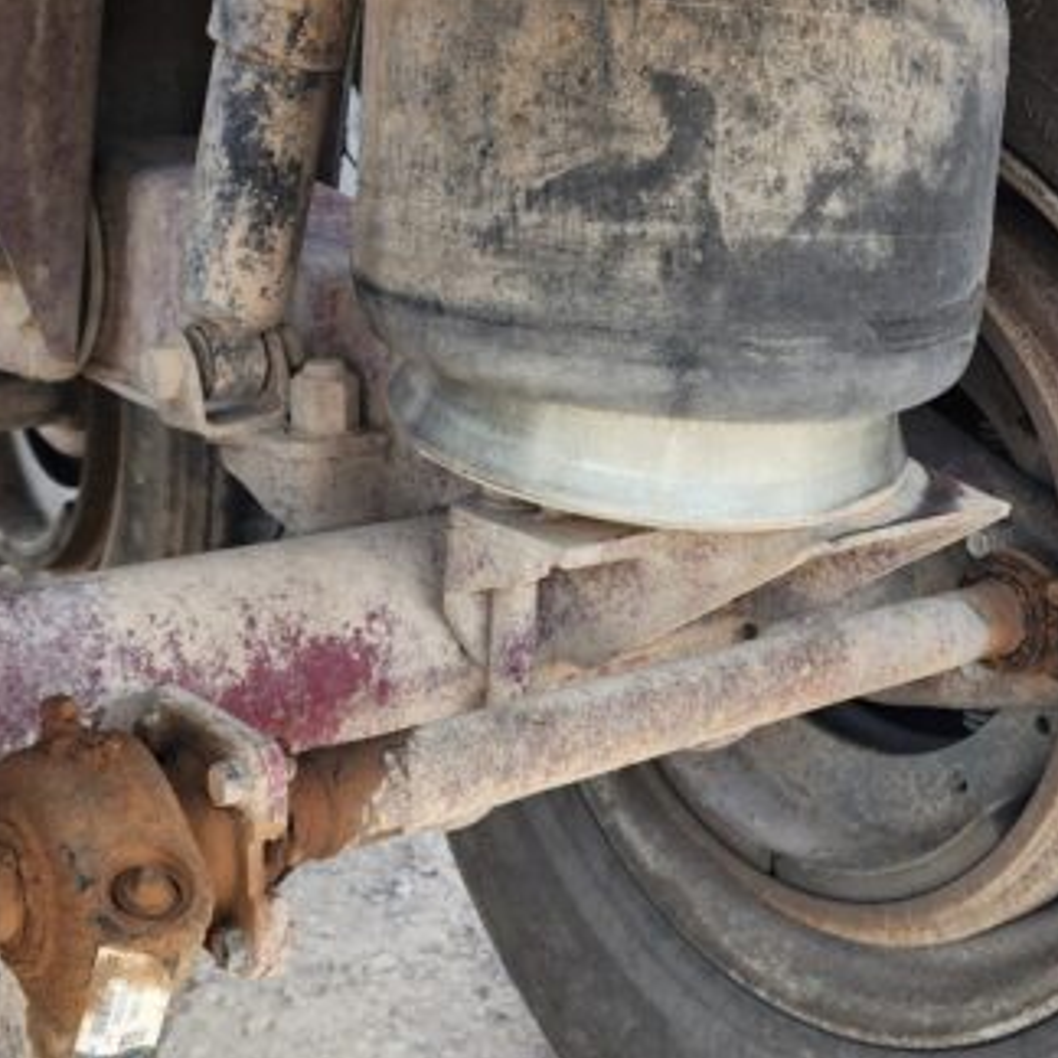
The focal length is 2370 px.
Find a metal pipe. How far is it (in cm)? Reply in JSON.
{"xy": [667, 706], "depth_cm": 110.1}
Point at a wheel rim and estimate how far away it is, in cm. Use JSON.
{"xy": [994, 798], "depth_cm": 130.8}
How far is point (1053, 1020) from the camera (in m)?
1.223
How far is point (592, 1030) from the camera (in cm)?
147.4
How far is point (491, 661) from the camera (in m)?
1.113
